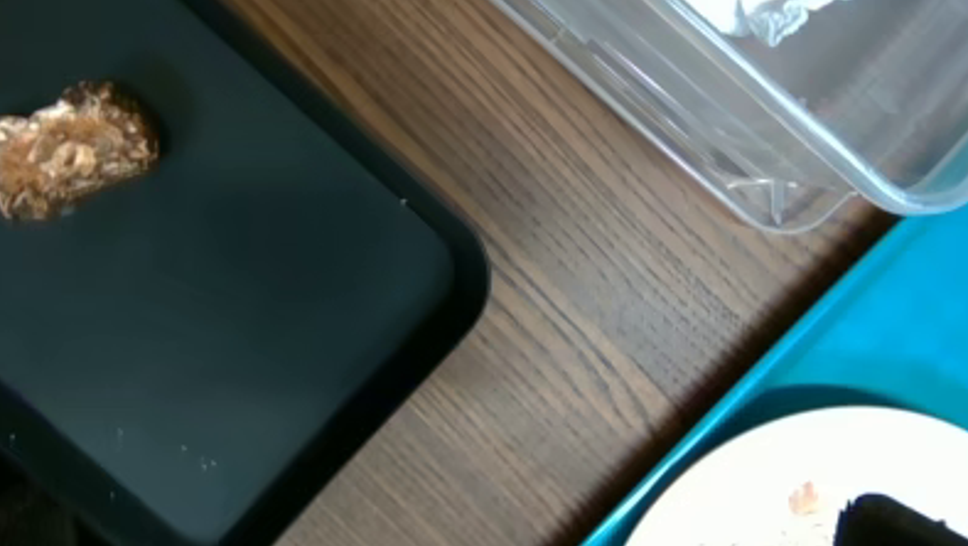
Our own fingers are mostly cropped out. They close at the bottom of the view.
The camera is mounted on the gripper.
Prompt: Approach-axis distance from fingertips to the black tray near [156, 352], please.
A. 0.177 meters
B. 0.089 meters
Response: A. 0.177 meters

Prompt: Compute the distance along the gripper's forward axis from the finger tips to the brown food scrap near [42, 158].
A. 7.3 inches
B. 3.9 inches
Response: A. 7.3 inches

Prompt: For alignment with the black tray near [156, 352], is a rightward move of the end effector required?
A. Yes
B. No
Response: B. No

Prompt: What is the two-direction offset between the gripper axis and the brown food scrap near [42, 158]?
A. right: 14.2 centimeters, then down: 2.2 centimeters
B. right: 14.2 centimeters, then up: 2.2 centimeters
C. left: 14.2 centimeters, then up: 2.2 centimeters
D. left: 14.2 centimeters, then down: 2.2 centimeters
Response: D. left: 14.2 centimeters, then down: 2.2 centimeters

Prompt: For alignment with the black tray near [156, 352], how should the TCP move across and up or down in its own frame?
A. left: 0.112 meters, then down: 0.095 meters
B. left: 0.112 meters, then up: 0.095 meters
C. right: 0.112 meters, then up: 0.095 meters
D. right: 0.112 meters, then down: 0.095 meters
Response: A. left: 0.112 meters, then down: 0.095 meters

